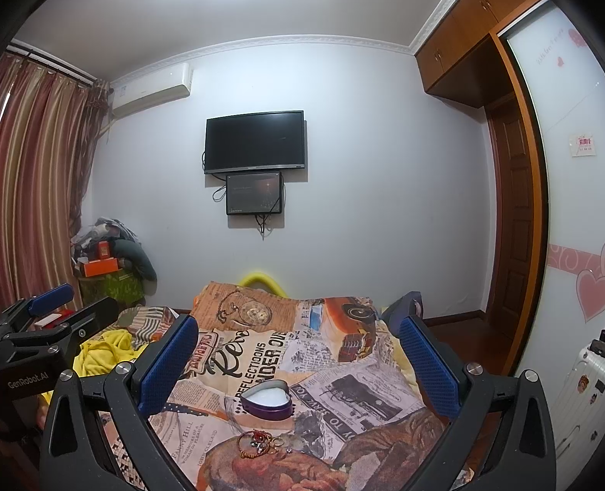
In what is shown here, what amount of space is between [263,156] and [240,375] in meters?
1.416

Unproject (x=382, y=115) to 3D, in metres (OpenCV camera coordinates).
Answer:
(0.628, -1.018, 1.582)

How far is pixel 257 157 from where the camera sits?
155.3cm

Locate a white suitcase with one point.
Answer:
(581,381)

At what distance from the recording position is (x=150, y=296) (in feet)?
5.698

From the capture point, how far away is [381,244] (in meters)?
1.704

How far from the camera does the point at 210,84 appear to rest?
153.4cm

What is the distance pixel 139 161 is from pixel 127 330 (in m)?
1.429

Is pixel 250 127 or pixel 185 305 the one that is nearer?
pixel 250 127

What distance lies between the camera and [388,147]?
1614mm

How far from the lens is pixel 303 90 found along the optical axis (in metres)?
1.557

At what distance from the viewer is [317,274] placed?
1729mm

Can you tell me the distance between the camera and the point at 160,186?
1.633 metres

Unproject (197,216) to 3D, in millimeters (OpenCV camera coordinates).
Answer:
(-790, -220, 1669)

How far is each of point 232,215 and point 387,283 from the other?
4.205 feet

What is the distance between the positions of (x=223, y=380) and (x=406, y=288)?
5.395 feet

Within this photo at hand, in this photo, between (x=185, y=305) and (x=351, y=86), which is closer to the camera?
(x=351, y=86)

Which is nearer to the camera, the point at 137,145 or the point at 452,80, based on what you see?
the point at 452,80
